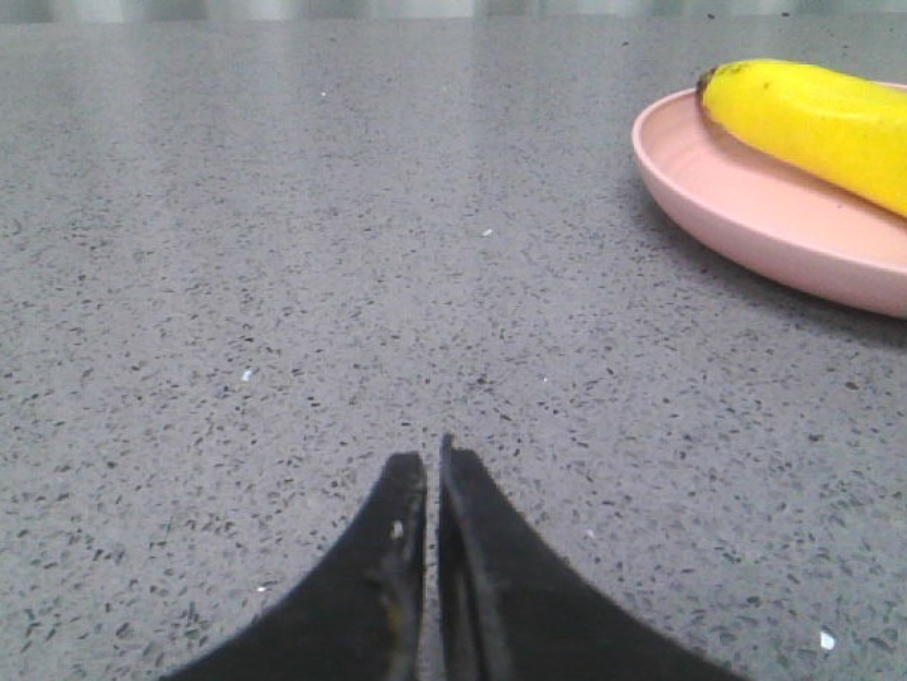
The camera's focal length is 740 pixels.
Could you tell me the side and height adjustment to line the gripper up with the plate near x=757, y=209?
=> 0.135 metres to the right / 0.013 metres up
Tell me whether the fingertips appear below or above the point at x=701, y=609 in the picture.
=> above
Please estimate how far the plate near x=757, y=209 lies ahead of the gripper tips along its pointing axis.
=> 0.197 metres
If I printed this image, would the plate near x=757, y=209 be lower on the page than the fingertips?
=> no
